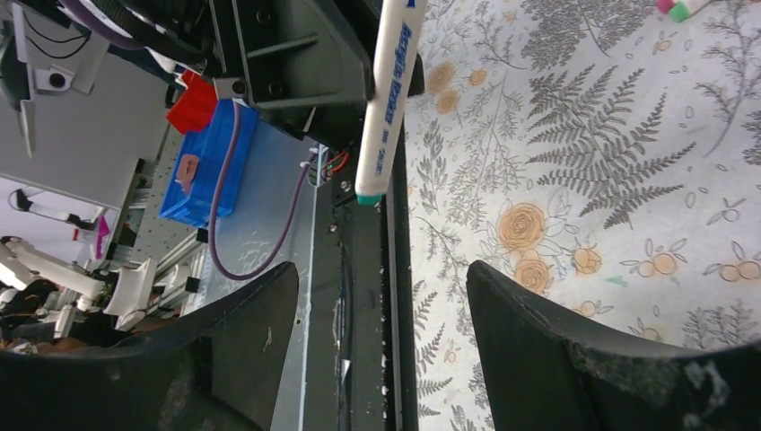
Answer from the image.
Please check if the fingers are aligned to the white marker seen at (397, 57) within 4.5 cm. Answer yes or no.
No
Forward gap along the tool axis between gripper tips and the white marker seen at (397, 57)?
The remaining forward travel before the fingers are even with the white marker seen at (397, 57) is 3.0 cm.
